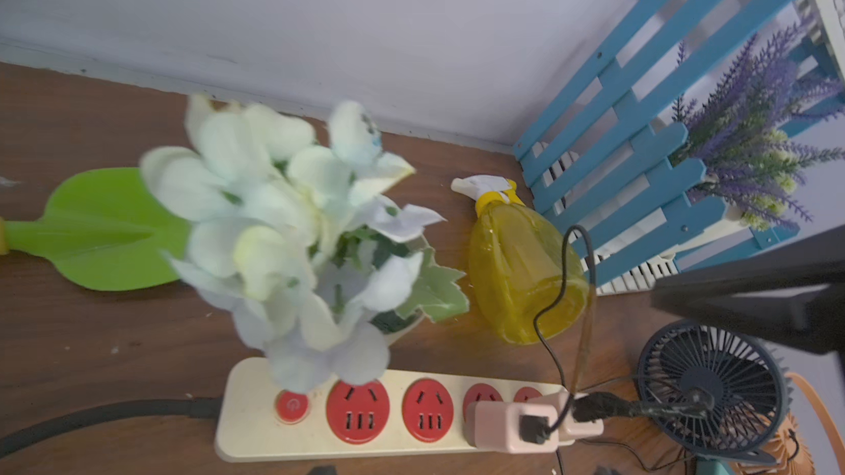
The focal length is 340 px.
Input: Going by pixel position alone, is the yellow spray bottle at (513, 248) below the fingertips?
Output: no
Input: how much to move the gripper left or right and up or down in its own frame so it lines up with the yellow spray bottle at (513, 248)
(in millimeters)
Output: right by 45 mm, then down by 29 mm
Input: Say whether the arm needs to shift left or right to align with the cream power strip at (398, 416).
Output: left
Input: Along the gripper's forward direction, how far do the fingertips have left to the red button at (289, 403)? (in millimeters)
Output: 81 mm
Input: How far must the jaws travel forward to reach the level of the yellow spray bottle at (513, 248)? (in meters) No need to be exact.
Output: 0.21 m
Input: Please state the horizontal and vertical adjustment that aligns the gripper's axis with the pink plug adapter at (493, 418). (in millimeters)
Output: right by 22 mm, then down by 98 mm
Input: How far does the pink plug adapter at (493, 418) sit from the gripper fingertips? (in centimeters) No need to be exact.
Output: 14 cm
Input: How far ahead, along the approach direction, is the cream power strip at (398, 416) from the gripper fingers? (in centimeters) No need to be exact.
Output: 10 cm
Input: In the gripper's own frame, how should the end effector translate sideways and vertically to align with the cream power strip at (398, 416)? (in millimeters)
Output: left by 42 mm, then down by 95 mm
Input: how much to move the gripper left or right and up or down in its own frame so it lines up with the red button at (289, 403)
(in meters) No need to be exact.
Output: left by 0.10 m, then down by 0.06 m
